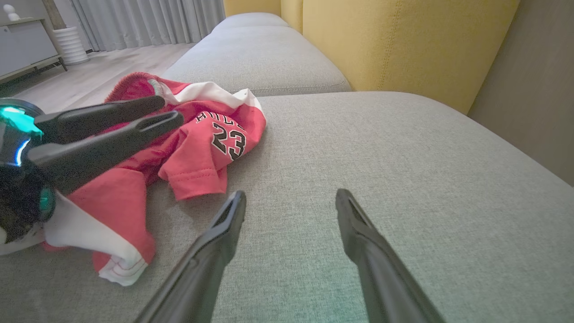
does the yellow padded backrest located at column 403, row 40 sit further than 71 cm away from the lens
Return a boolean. false
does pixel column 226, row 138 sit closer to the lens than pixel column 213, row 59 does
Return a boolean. true
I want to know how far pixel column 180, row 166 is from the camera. about 15.9 cm
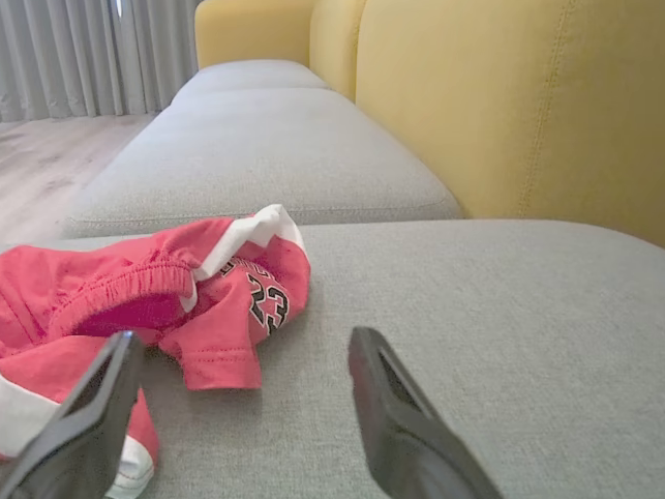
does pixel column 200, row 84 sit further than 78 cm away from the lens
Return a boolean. true
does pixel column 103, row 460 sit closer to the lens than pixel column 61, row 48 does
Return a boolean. true
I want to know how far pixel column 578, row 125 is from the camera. about 63.8 cm
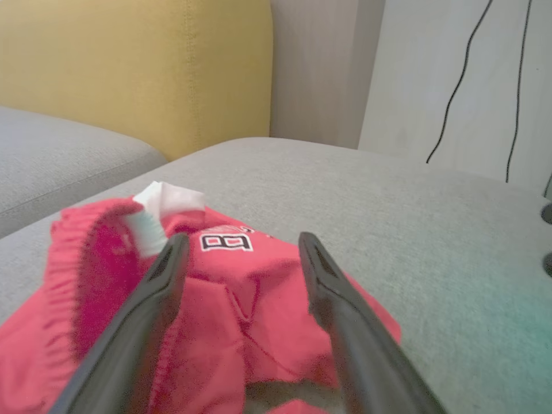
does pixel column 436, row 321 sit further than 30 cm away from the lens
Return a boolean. false
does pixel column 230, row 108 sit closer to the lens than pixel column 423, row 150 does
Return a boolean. true
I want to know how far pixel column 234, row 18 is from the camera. about 54.7 cm
